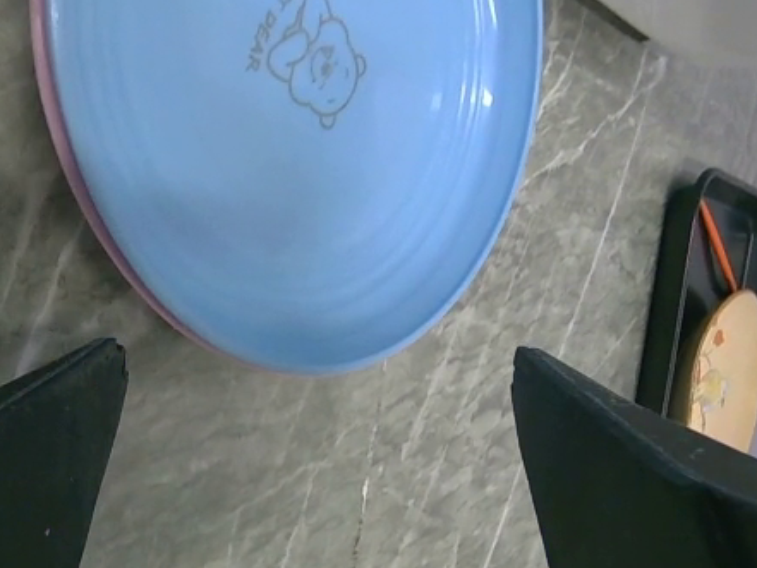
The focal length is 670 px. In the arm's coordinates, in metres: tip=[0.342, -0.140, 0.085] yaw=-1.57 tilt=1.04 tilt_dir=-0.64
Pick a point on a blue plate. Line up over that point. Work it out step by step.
Blue plate: at (296, 47)
Going straight down, the gripper lands at: (214, 332)
Gap right in the picture ~ 0.041 m
Gap up in the picture ~ 0.082 m
Picture right, in the arm's axes = (cos(yaw), sin(yaw)) = (cos(-1.57), sin(-1.57)) = (0.001, -1.000)
Picture up, in the arm's axes = (-sin(yaw), cos(yaw)) = (1.000, 0.001)
Move = gap right * picture right + gap up * picture up = 0.041 * (0.001, -1.000) + 0.082 * (1.000, 0.001) = (0.082, -0.041) m
New position = tip + move = (0.342, -0.140) + (0.082, -0.041) = (0.424, -0.181) m
Distance to move = sqrt(0.082**2 + (-0.041)**2) = 0.092 m
Lined up already (within 0.02 m)? 0.092 >= 0.02, so no
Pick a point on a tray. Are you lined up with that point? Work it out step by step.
Tray: at (677, 296)
Going straight down, the gripper lands at: (214, 332)
Gap right in the picture ~ 0.378 m
Gap up in the picture ~ -0.027 m (measured parallel to the ground, though from here the point appears above the landing spot)
Picture right, in the arm's axes = (cos(yaw), sin(yaw)) = (cos(-1.57), sin(-1.57)) = (0.001, -1.000)
Picture up, in the arm's axes = (-sin(yaw), cos(yaw)) = (1.000, 0.001)
Move = gap right * picture right + gap up * picture up = 0.378 * (0.001, -1.000) + (-0.027) * (1.000, 0.001) = (-0.027, -0.378) m
New position = tip + move = (0.342, -0.140) + (-0.027, -0.378) = (0.315, -0.518) m
Distance to move = sqrt((-0.027)**2 + (-0.378)**2) = 0.379 m
Lined up (within 0.02 m)? 0.379 >= 0.02, so no
